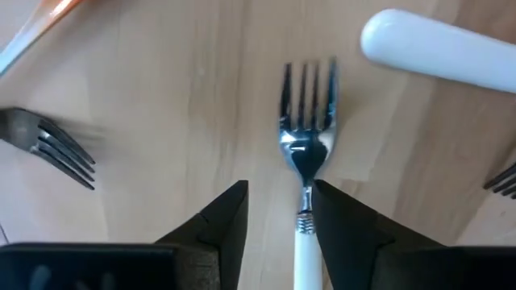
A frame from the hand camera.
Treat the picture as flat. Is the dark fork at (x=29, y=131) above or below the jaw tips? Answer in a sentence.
In the picture, the dark fork at (x=29, y=131) is above the jaw tips.
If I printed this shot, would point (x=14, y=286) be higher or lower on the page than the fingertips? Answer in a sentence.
Point (x=14, y=286) is lower in the shot.
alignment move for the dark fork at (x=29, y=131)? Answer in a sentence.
Adjust 4.7 inches to the left and 0.8 inches up.
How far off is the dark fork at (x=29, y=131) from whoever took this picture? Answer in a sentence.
It's about 4.8 inches away.
